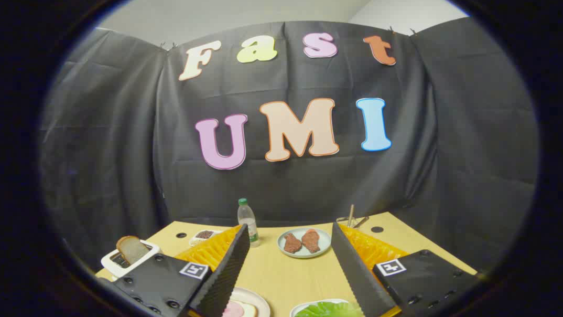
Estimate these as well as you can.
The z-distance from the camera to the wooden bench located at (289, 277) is 0.394 m.
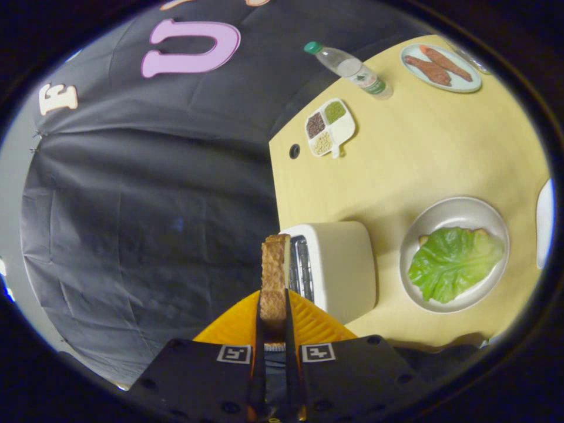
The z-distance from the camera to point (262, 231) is 0.837 m.
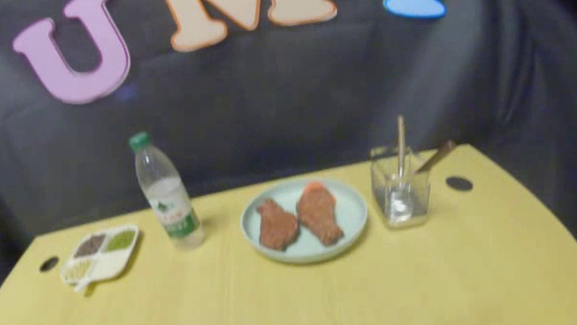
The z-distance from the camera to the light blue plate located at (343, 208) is 0.525 m.
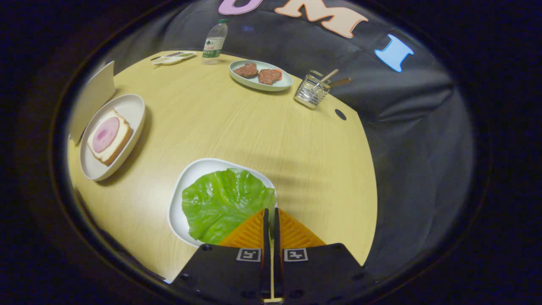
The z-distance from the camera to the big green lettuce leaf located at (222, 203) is 0.153 m.
